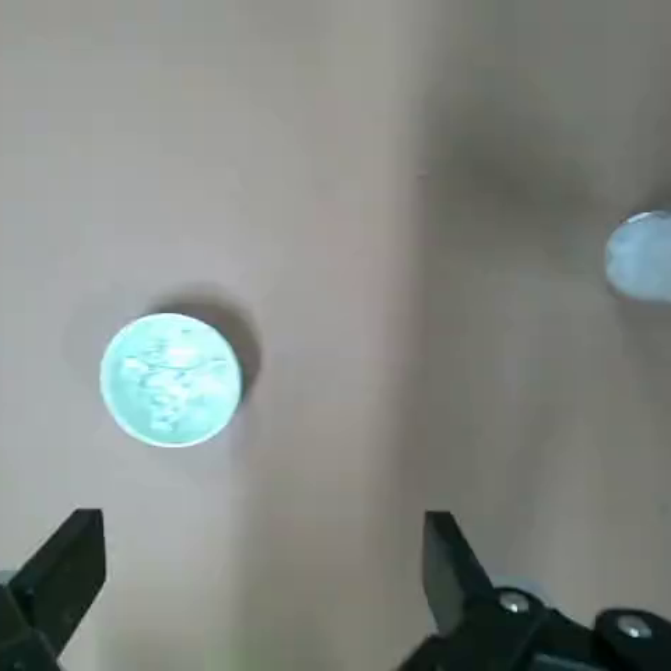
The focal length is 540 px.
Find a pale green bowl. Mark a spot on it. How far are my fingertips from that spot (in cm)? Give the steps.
Where the fingertips would meet: pixel (267, 519), depth ≈ 15.6 cm
Pale green bowl: pixel (171, 371), depth ≈ 56.3 cm
Ahead = object depth - fingertip depth = 56.3 - 15.6 = 40.7 cm
Right of the fingertips ≈ -12.1 cm
Down from the fingertips ≈ -2.2 cm
Distance = √(ahead² + right² + down²) = √(40.7² + (-12.1)² + (-2.2)²) = 42.5 cm
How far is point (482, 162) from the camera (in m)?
0.538
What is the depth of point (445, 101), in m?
0.529
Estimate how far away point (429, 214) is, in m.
0.548
